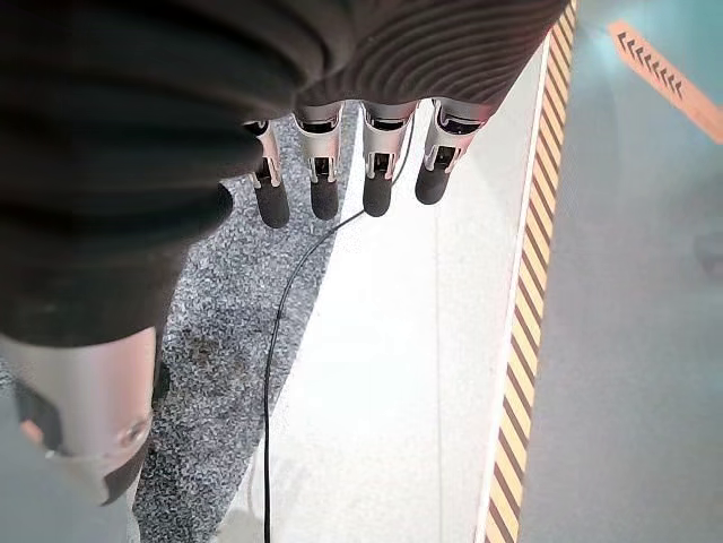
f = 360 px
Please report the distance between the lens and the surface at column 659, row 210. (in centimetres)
approximately 105.4 centimeters
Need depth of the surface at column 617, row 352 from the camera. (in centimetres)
approximately 89.5 centimeters
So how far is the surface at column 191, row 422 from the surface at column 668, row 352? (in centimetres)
approximately 117.2 centimeters
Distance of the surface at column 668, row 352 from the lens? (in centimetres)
approximately 96.5 centimeters
